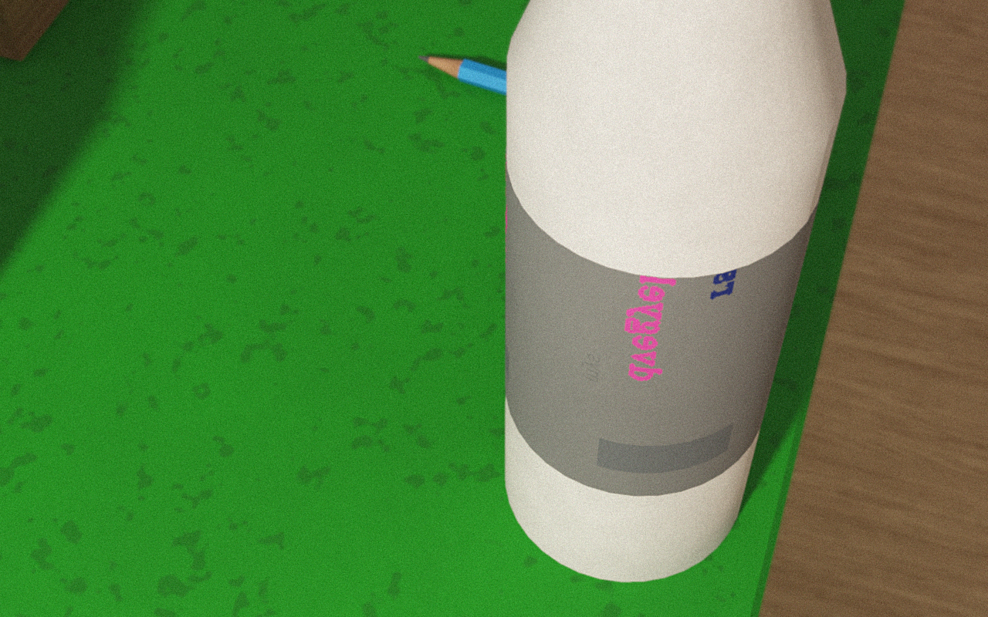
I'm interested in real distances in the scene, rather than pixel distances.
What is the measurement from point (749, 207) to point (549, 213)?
1.42 inches

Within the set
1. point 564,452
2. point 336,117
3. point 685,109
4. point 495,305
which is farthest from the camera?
point 336,117

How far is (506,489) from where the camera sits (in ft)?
1.19

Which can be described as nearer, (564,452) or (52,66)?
(564,452)

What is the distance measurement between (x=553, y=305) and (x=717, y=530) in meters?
0.10

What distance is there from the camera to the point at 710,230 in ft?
0.81

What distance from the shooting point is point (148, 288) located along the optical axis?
0.40m

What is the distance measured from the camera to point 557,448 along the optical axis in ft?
1.02

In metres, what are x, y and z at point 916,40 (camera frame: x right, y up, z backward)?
(0.409, 0.260, -1.398)

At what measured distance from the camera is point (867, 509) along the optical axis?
107.6 centimetres

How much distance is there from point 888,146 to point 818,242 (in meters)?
0.94

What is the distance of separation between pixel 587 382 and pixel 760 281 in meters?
0.04

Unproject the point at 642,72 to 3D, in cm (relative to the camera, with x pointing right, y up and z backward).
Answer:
(2.4, 3.7, -22.8)

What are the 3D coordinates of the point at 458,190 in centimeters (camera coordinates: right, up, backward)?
(-1.0, 3.5, -42.5)

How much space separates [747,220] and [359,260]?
181mm

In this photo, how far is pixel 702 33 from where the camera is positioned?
223 mm

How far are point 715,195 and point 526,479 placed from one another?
0.380ft

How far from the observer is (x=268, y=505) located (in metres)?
0.36

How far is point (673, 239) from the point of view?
0.812ft

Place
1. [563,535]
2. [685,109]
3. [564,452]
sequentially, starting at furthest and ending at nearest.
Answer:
[563,535]
[564,452]
[685,109]

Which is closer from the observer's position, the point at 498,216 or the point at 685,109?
the point at 685,109

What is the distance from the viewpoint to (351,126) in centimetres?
44.2
